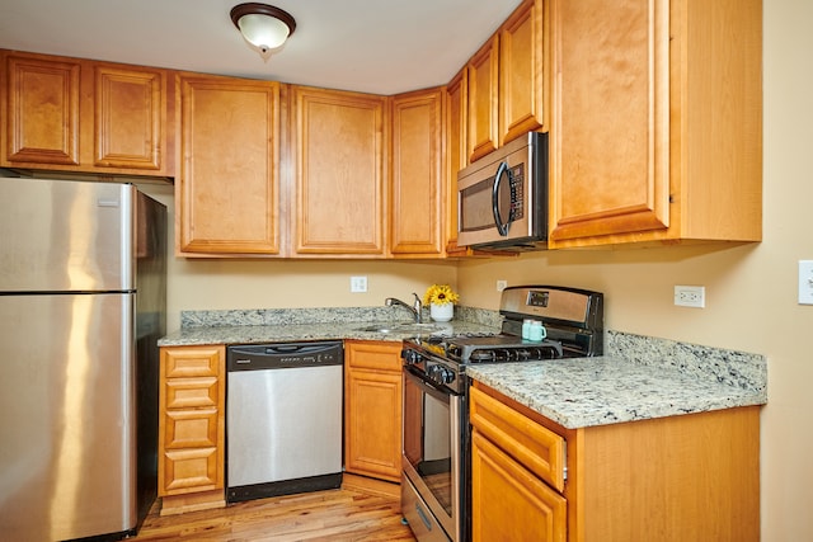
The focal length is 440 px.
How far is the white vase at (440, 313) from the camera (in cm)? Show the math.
Opposite edges: (429, 312), (454, 312)
True size ~ 16.4 cm
Apparent size = 454 - 429 = 25 px
Depth = focal length * true size / apparent size = 440 * 16.4 / 25 = 288.6 cm
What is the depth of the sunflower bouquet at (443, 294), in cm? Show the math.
Opposite edges: (423, 296), (458, 295)
True size ~ 23.7 cm
Apparent size = sqrt((458 - 423)**2 + (296 - 295)**2) = 35 px
Depth = focal length * true size / apparent size = 440 * 23.7 / 35 = 297.9 cm
